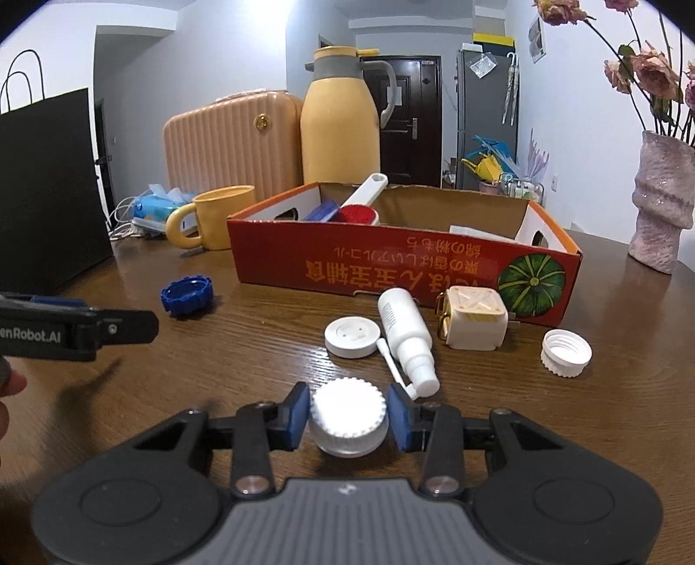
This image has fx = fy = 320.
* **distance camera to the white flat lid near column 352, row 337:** 23 centimeters
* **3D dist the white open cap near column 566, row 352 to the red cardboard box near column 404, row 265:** 15 centimeters
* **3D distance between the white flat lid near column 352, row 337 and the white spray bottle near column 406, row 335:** 4 centimeters
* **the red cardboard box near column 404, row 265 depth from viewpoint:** 26 centimeters
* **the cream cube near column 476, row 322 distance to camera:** 21 centimeters
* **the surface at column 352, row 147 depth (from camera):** 48 centimeters
